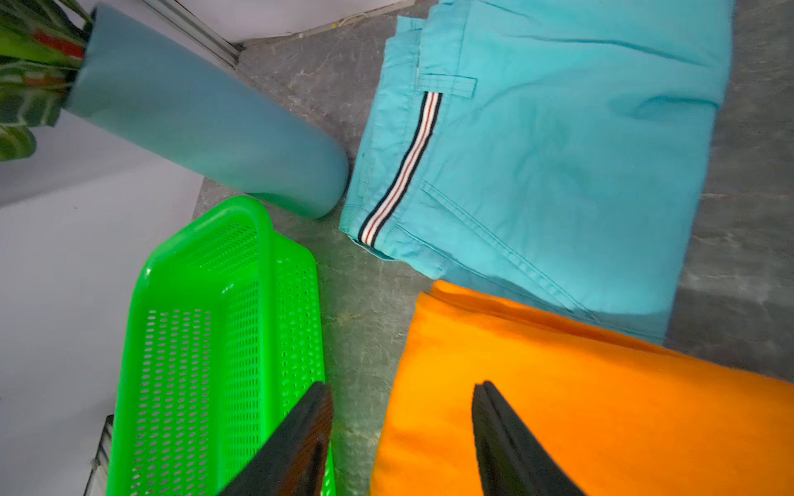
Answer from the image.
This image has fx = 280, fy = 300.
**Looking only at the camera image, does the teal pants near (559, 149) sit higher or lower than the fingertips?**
In the camera image, the teal pants near (559, 149) appears higher than the fingertips.

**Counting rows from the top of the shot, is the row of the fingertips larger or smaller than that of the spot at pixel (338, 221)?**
The row number is larger for the fingertips.

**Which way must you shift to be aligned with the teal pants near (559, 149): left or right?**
My answer: right.

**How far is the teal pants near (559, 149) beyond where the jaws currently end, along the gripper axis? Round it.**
Roughly 13 centimetres ahead of the tips.

